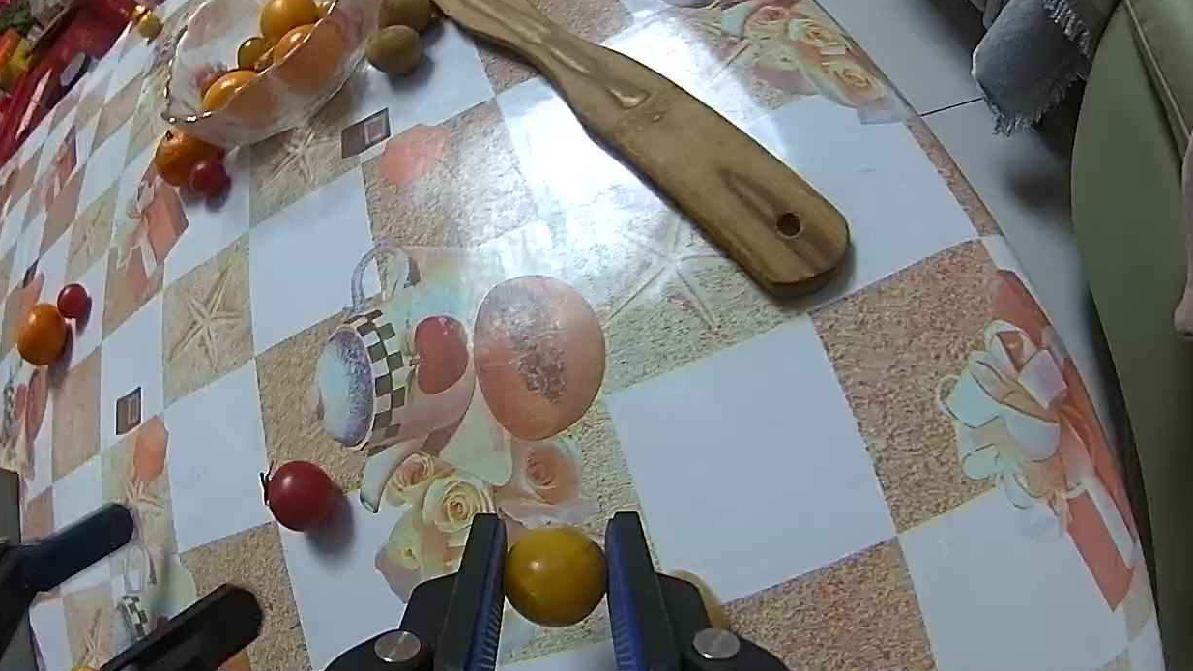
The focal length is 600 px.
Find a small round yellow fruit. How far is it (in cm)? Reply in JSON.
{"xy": [553, 568], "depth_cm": 10.5}
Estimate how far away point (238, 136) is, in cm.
22.7
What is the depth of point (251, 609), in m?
0.141
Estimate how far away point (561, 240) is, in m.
0.188
